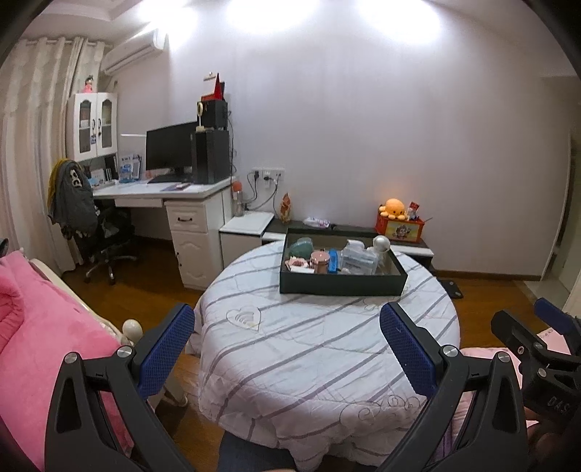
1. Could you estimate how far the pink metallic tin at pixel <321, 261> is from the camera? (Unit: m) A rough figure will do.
0.49
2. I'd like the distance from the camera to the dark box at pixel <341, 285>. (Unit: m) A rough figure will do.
0.44
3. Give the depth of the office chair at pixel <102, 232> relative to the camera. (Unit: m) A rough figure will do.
1.35
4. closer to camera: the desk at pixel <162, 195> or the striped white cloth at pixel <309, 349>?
striped white cloth
